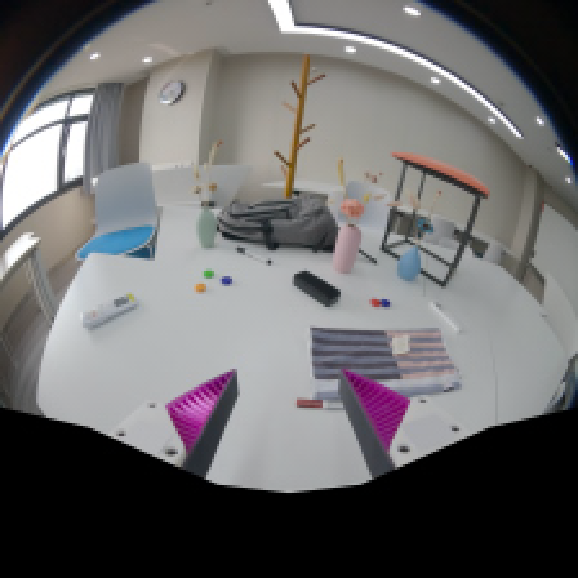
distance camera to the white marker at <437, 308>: 59.9 cm
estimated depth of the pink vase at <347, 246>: 67.3 cm
